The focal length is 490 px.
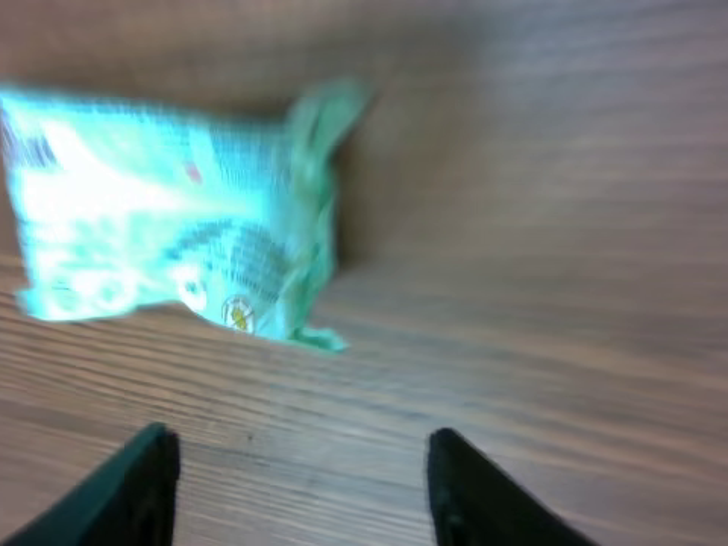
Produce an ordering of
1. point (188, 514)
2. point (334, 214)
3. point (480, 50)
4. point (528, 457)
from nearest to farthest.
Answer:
point (480, 50), point (334, 214), point (528, 457), point (188, 514)

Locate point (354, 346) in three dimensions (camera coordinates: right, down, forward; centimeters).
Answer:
(-0.4, 2.6, 17.6)

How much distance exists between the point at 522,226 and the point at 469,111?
0.038 meters

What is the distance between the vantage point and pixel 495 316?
165mm

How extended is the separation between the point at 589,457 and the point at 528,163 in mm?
105

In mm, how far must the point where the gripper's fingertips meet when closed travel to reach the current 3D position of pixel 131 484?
36

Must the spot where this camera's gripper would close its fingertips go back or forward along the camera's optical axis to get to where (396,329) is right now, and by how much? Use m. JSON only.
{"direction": "forward", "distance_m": 0.077}

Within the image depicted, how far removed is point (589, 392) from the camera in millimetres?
170

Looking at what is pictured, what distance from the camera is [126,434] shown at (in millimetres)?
206

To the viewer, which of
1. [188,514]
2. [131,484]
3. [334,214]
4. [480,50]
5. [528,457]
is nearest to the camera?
[131,484]

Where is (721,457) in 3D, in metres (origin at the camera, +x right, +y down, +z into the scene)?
(0.116, 0.060, 0.172)

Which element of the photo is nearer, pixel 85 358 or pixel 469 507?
pixel 469 507

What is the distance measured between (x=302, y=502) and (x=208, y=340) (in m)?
0.081

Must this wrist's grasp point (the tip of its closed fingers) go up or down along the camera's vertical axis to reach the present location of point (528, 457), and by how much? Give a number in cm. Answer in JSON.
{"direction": "down", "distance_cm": 3.1}

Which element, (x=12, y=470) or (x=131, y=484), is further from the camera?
(x=12, y=470)

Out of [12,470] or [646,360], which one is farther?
[12,470]

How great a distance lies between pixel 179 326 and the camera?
0.183m

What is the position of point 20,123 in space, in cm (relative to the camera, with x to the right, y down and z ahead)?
(-10.5, -4.6, 14.0)

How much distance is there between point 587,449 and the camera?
178 millimetres

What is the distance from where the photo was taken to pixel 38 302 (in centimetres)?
16.0

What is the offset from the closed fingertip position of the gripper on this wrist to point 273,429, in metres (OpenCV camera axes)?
(-0.026, 0.028, 0.099)

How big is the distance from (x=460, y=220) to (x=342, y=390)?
0.248 feet

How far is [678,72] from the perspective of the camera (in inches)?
5.36

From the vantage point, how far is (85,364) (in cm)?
19.6

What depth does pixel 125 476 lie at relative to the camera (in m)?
0.067

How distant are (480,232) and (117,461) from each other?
11.9cm

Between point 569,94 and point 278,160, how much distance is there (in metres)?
0.083
